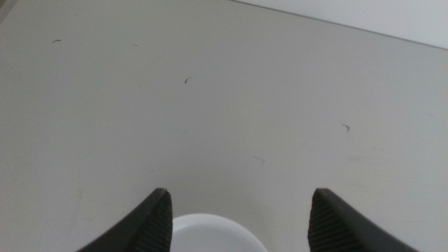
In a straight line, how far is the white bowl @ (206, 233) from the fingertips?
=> roughly 10.3 in
